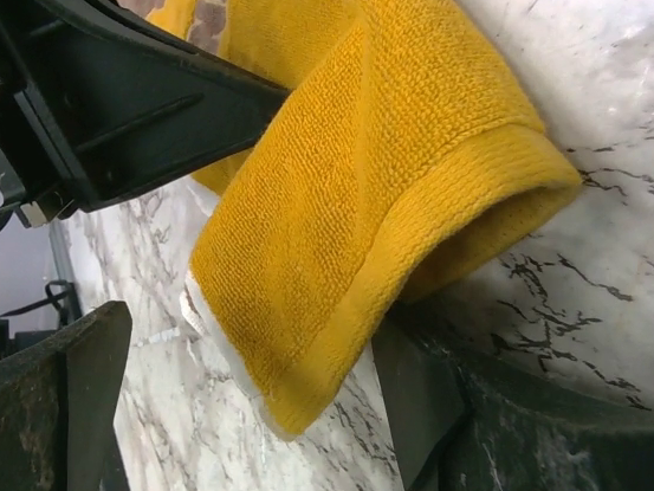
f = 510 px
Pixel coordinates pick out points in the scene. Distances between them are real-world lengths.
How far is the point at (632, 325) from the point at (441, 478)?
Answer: 47 mm
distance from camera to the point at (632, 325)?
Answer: 103 mm
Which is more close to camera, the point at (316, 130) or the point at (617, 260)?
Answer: the point at (617, 260)
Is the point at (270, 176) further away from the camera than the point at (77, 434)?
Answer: yes
